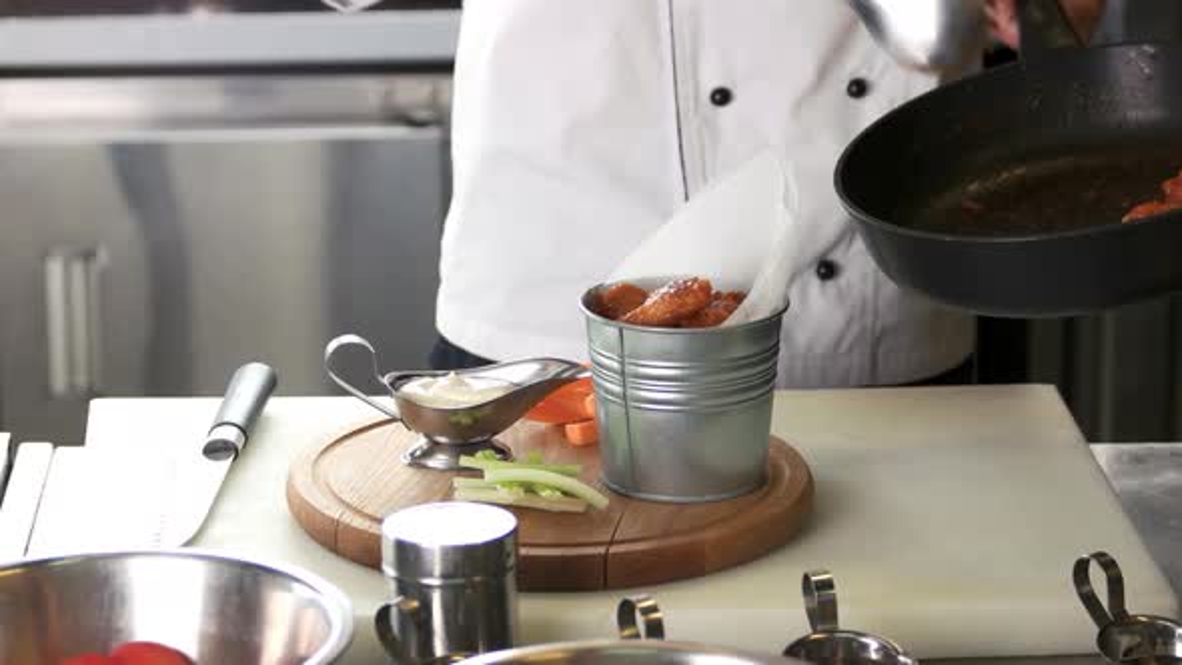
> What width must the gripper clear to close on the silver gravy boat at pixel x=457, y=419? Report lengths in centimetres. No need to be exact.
6cm.
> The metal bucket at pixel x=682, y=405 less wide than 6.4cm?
No.
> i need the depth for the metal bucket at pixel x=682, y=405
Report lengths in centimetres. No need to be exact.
165cm.
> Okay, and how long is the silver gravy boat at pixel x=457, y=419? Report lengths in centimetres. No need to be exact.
15cm.
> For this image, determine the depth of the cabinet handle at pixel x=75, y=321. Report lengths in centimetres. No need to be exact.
266cm.
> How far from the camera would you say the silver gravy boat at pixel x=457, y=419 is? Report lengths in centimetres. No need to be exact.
173cm.
